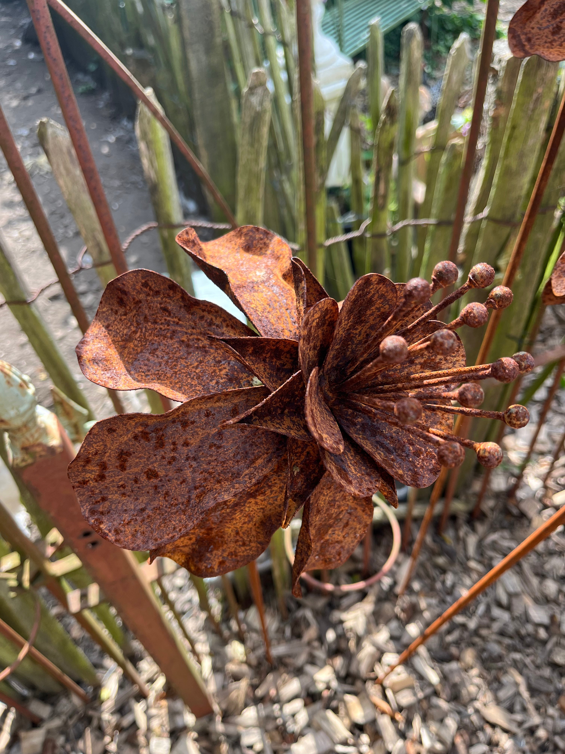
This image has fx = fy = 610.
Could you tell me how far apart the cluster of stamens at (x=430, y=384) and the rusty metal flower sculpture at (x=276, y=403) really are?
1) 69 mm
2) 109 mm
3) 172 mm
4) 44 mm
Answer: 1) 69 mm
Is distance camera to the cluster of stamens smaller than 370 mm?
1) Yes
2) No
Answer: 1) Yes
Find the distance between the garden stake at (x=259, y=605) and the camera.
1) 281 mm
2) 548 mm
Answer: 2) 548 mm
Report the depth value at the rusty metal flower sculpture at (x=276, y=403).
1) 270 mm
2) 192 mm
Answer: 1) 270 mm
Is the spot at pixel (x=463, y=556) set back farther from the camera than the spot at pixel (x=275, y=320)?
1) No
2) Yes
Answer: 2) Yes
